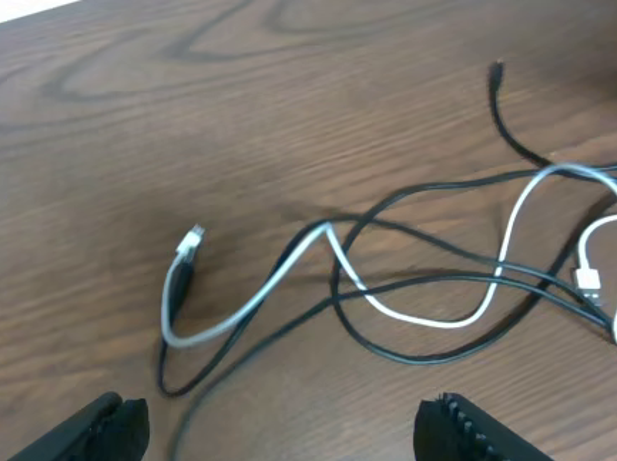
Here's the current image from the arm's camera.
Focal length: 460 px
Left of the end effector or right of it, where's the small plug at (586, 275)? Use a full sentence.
To bring the tool in line with the small plug at (586, 275), nudge it right.

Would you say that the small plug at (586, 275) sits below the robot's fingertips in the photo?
No.

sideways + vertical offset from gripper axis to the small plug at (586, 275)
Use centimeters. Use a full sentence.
To line the gripper up with the small plug at (586, 275) in its own frame, it should move 21.6 cm right and 8.4 cm down.

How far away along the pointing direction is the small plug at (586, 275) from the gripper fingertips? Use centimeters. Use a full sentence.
Ignoring sideways offset, the small plug at (586, 275) is ahead of the fingertips along the gripper's pointing direction by 21.8 cm.

